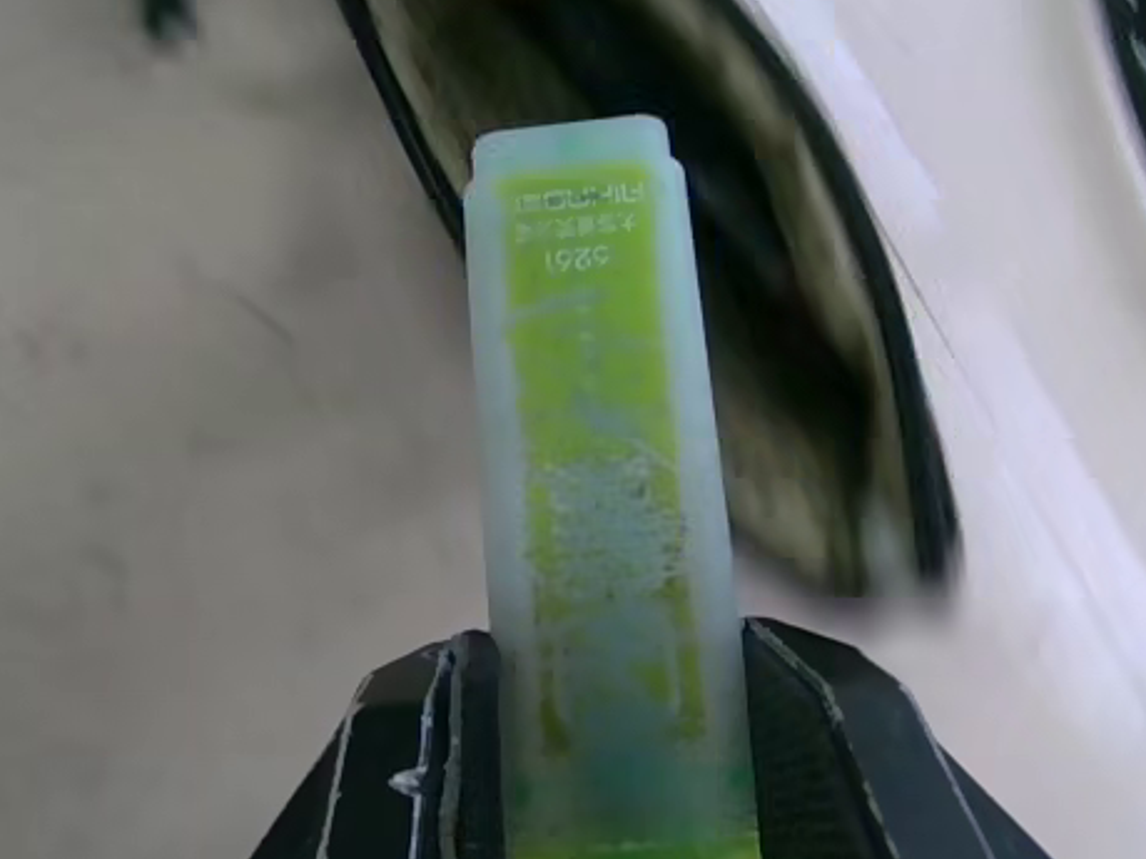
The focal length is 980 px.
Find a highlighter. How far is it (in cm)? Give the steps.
Location: (596, 484)
Endpoints: (499, 648), (740, 634)
Span in the image = √((740 − 499)² + (648 − 634)²) = 241 px
True span ≈ 2.3 cm
Depth = focal length × true span ÷ span in the image = 980 × 2.3 ÷ 241 = 9.4 cm
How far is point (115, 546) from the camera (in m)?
0.135
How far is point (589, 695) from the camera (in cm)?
8.9
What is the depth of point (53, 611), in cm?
13.1
